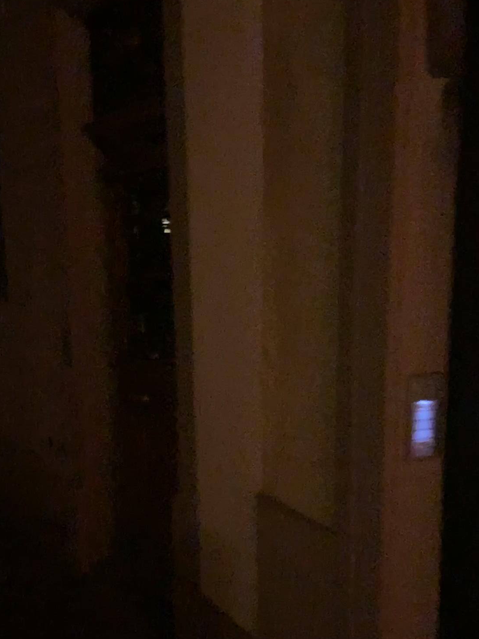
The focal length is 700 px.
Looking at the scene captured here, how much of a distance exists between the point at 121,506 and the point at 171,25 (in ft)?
7.12

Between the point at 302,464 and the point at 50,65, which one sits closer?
the point at 302,464

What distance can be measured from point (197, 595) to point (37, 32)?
8.39 ft

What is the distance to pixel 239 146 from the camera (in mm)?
1959

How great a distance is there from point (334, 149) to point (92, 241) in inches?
69.2

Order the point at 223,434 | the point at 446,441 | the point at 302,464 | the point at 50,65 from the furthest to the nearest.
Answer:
the point at 50,65 → the point at 223,434 → the point at 302,464 → the point at 446,441

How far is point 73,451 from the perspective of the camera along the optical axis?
11.1ft

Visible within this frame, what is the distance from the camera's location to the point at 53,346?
3483mm

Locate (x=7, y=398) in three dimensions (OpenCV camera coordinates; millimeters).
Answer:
(-1382, 473, 4198)

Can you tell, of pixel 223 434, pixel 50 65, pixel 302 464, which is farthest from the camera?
pixel 50 65

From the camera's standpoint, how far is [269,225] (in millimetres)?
1884

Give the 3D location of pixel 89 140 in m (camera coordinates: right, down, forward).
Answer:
(-0.66, -0.79, 3.11)

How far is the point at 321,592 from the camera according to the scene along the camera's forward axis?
1792 millimetres

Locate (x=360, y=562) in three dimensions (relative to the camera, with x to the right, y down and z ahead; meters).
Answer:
(0.29, 0.58, 1.66)

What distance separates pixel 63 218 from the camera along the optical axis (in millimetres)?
3221

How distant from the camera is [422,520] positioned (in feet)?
5.39

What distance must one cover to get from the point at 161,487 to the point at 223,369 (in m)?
1.10

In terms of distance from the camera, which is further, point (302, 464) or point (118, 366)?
point (118, 366)

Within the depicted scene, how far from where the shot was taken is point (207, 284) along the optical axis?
7.08 feet

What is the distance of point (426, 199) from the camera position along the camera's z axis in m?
1.53

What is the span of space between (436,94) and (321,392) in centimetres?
75

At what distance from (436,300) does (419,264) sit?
105 mm
